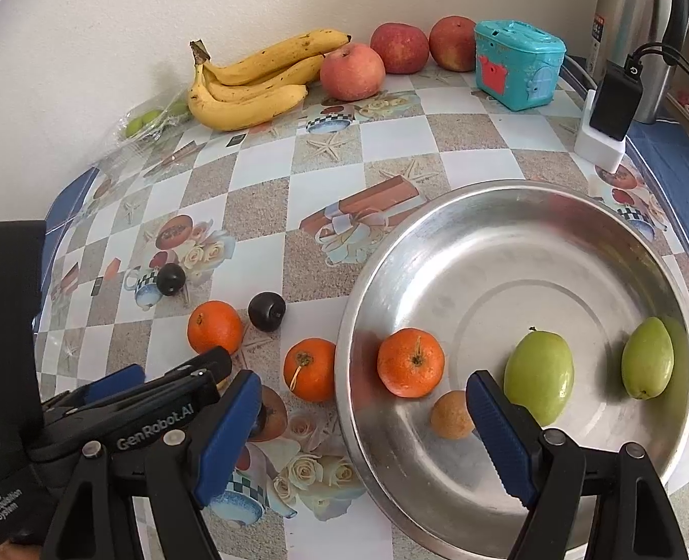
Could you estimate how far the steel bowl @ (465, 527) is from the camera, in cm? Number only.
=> 11.1
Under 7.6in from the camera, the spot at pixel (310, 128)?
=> no
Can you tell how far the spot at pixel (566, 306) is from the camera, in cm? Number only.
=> 16.5
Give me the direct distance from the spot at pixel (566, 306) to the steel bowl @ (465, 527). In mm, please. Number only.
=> 147
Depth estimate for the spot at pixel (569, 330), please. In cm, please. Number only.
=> 15.8
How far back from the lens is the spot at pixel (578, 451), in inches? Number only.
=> 2.2
